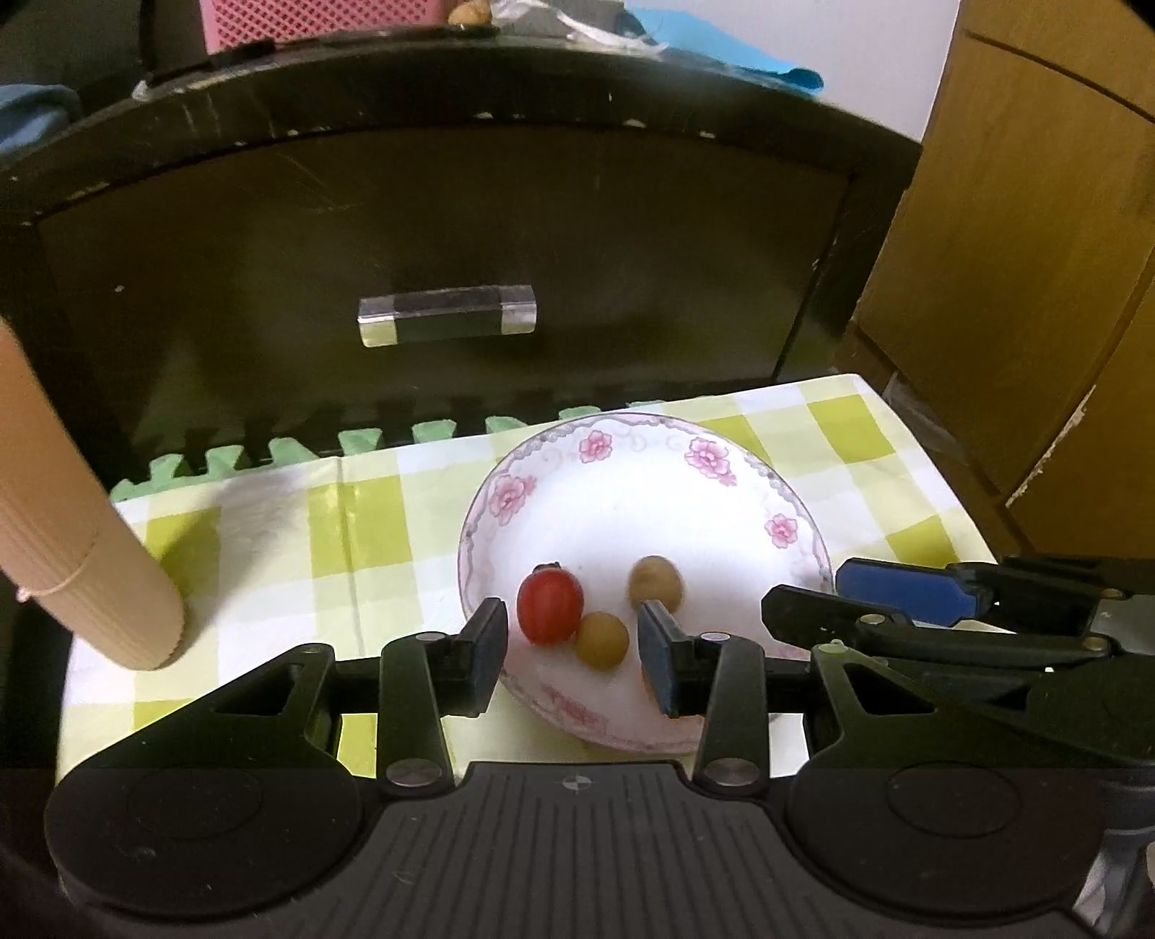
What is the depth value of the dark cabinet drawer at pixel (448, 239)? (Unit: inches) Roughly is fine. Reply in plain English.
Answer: Along the camera's viewing axis, the dark cabinet drawer at pixel (448, 239) is 9 in out.
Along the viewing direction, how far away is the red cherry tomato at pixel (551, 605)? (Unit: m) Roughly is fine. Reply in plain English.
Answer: In this image, the depth of the red cherry tomato at pixel (551, 605) is roughly 0.23 m.
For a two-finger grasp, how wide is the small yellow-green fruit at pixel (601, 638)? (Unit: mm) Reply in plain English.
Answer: The estimated width of the small yellow-green fruit at pixel (601, 638) is 23 mm.
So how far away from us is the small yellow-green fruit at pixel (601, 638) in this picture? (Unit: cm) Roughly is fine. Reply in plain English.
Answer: The distance from the camera to the small yellow-green fruit at pixel (601, 638) is 23 cm.
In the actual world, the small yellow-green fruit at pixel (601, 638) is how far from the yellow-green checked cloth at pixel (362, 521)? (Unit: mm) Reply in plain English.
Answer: From the small yellow-green fruit at pixel (601, 638) to the yellow-green checked cloth at pixel (362, 521) it is 143 mm.
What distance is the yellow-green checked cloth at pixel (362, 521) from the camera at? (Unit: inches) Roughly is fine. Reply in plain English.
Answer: Along the camera's viewing axis, the yellow-green checked cloth at pixel (362, 521) is 11 in out.
